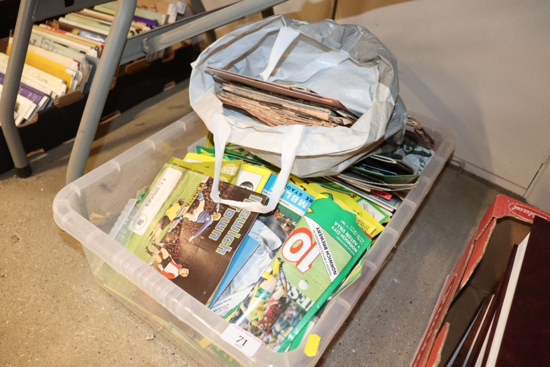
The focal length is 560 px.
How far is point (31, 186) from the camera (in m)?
1.158
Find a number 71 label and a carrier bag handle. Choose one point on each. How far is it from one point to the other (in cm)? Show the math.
Number 71 label: pixel (241, 339), depth ≈ 74.8 cm
Carrier bag handle: pixel (285, 164), depth ≈ 88.0 cm
Offset in the image plane ≈ 24.5 cm
Depth offset = 88.0 - 74.8 = 13.2 cm
Total distance = √(offset in the image plane² + depth offset²) = √(24.5² + 13.2²) = 27.8 cm
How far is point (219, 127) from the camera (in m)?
0.920
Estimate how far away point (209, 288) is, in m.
0.839
